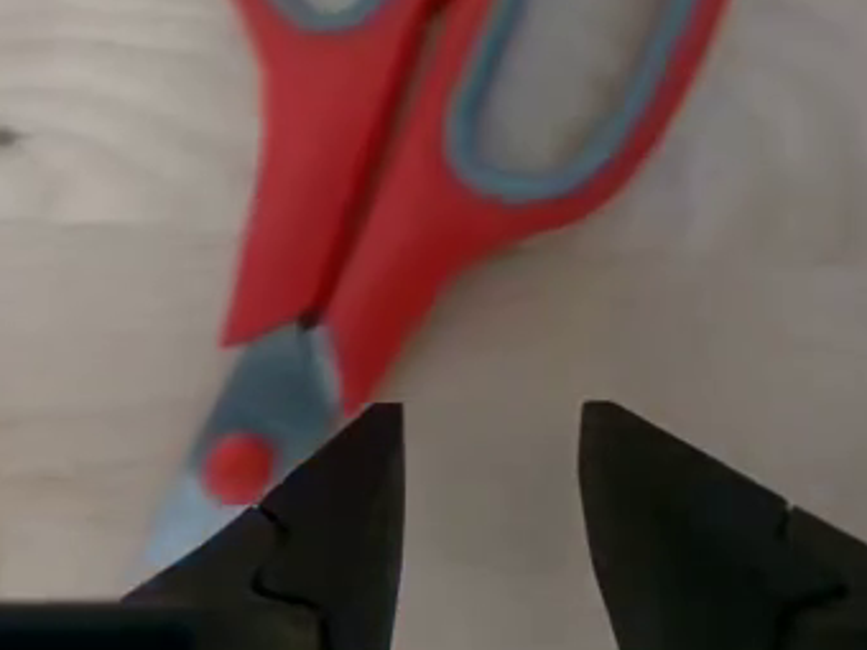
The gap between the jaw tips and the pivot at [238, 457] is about 0.039 m.
